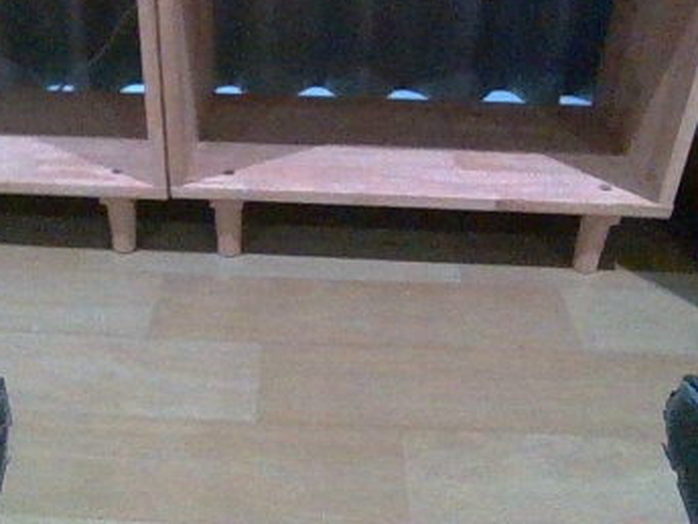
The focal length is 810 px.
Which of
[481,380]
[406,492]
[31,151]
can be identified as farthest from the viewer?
[31,151]

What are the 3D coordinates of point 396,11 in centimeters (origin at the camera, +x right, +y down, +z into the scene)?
(6.9, -36.5, 117.3)

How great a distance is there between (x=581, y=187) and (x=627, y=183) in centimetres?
6.3

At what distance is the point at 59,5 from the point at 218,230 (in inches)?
17.09

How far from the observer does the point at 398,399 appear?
0.858m

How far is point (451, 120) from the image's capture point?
1.181m

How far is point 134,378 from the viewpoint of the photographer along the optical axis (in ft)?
2.804

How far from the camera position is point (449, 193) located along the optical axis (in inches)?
40.42

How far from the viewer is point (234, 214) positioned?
1.025 meters

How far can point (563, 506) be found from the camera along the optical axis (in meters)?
0.759

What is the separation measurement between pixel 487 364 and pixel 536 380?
5.3cm

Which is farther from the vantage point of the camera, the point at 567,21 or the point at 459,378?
the point at 567,21

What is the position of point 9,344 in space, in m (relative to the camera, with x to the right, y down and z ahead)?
(-0.382, 0.093, 0.879)

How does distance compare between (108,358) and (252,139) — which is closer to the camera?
(108,358)

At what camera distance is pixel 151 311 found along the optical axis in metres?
0.942

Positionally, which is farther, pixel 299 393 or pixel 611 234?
pixel 611 234

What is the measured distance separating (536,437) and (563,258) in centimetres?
32.5

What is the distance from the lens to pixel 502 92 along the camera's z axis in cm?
124.8

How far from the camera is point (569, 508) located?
2.485 feet

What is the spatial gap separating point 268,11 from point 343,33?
11.6cm

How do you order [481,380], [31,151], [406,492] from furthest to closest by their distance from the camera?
[31,151], [481,380], [406,492]

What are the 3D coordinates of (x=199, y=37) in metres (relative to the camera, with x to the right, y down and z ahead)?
(-0.195, -0.293, 1.031)

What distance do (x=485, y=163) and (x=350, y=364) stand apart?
35.9cm
